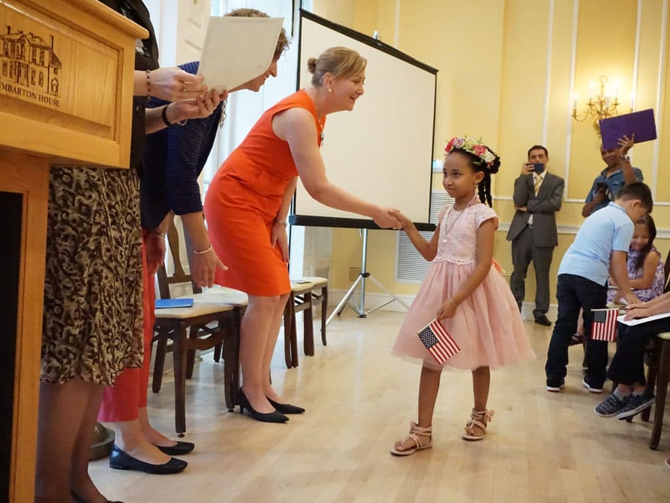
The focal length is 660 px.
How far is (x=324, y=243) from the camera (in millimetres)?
5951

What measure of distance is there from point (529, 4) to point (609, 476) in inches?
201

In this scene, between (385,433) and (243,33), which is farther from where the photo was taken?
(385,433)

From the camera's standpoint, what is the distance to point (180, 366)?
231 cm

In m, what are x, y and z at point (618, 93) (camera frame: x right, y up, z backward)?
(2.56, 1.42, -5.89)

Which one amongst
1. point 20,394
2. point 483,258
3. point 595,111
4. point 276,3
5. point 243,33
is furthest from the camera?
point 595,111

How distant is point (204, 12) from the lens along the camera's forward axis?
11.3 ft

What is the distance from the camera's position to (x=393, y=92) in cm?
530

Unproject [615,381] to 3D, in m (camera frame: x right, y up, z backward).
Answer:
(1.19, -0.55, -2.76)

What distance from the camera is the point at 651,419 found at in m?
2.82

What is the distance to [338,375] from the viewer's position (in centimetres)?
339

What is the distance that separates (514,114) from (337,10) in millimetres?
1895

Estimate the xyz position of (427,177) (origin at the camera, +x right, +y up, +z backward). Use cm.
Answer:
(81, 65, -572)

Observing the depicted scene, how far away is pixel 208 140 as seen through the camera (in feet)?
6.86

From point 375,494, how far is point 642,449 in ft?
3.73

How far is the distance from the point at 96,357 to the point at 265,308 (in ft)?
4.31

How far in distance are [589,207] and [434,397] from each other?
3.21 metres

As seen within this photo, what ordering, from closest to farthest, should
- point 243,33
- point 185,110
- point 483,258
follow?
point 243,33
point 185,110
point 483,258

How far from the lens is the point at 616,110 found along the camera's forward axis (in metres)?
5.90

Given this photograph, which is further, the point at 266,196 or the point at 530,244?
the point at 530,244

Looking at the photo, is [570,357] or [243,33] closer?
[243,33]

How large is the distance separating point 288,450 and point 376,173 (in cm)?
331

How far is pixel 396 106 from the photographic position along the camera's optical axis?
17.5 feet
